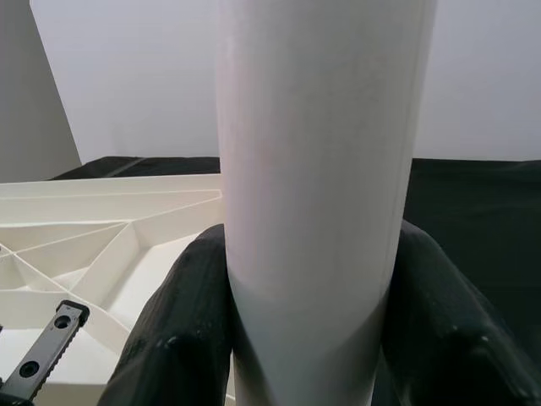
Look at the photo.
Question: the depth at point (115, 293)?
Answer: 30.7 centimeters

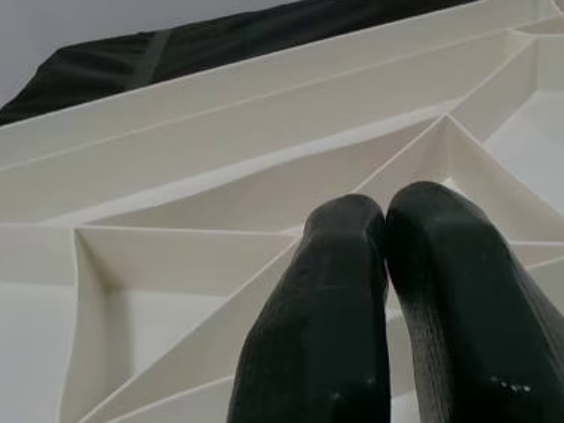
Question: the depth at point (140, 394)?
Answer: 14.8 centimeters

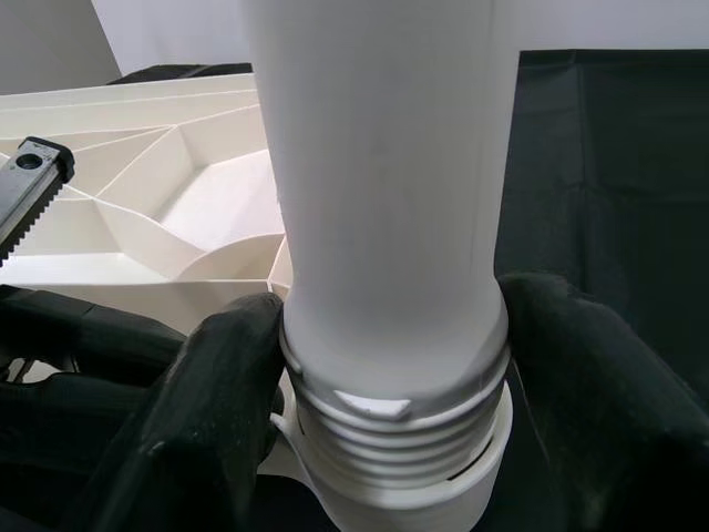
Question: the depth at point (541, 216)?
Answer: 25.2 centimeters

